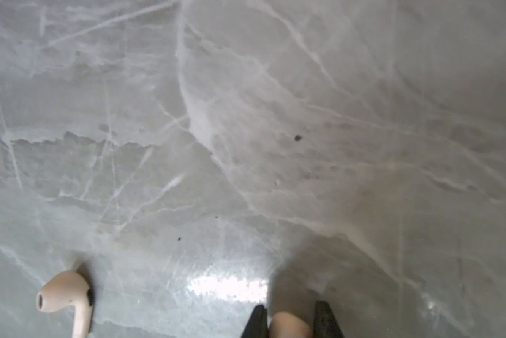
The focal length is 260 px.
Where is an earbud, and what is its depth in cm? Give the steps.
Pixel: (65, 290)
Edge pixels: (48, 282), (91, 320)
Size in pixels = sqrt((91 - 48)^2 + (320 - 282)^2) = 57 px
Physical size: about 2.6 cm
Depth = focal length * physical size / size in pixels = 260 * 2.6 / 57 = 11.9 cm
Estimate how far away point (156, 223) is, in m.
0.108
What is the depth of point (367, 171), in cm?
8.8
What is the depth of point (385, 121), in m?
0.085
